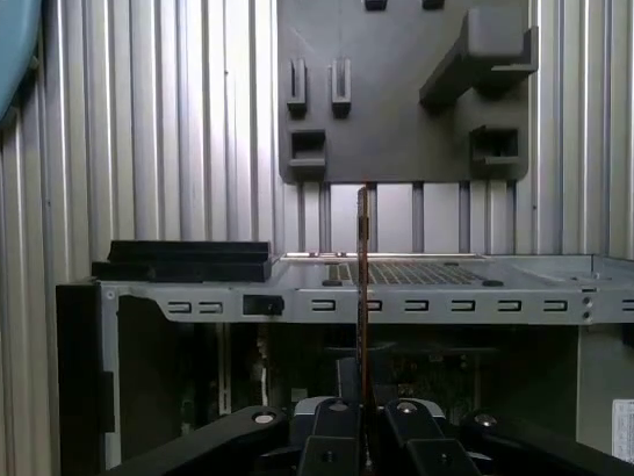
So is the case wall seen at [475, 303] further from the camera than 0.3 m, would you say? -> no
